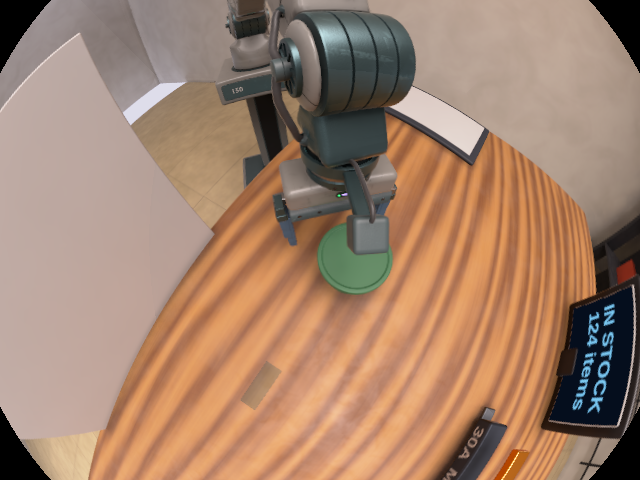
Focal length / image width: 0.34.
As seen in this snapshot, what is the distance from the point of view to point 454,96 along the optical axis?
1.25 meters

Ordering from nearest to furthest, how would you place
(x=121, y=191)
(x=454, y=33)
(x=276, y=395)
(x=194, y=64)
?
1. (x=121, y=191)
2. (x=276, y=395)
3. (x=454, y=33)
4. (x=194, y=64)

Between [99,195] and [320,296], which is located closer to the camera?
[99,195]

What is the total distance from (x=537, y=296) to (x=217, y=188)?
5.769ft

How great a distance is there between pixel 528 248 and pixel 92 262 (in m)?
0.73

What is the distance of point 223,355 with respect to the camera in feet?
0.85

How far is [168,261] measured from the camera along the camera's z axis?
26.6 centimetres

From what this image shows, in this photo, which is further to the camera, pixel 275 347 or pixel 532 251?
pixel 532 251

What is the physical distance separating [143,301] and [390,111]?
2.179 ft

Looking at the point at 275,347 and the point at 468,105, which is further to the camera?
the point at 468,105

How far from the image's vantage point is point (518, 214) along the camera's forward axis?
0.36 metres

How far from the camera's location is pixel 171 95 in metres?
2.42

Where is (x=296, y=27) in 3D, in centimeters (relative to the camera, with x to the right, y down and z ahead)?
(-1.2, -11.0, 7.4)

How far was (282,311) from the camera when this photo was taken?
0.29m

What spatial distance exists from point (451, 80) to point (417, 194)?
163.0 centimetres

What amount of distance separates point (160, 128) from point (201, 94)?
2.584ft

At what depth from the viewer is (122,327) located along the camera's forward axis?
0.21 m

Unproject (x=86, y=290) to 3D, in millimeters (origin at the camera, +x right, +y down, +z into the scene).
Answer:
(-271, 59, 141)

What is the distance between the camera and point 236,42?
1.403ft

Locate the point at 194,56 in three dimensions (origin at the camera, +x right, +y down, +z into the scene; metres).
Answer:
(-1.875, -2.742, 2.029)

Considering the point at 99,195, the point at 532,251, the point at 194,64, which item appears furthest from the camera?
the point at 194,64

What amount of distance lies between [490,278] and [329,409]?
338 mm

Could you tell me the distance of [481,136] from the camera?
459mm
